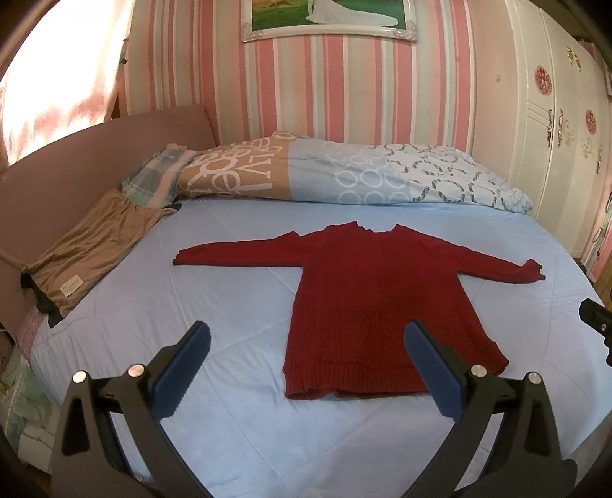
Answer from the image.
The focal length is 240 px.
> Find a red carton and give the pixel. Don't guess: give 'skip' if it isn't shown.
skip
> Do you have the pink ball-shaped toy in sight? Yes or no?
No.
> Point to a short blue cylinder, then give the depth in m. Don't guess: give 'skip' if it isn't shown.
skip
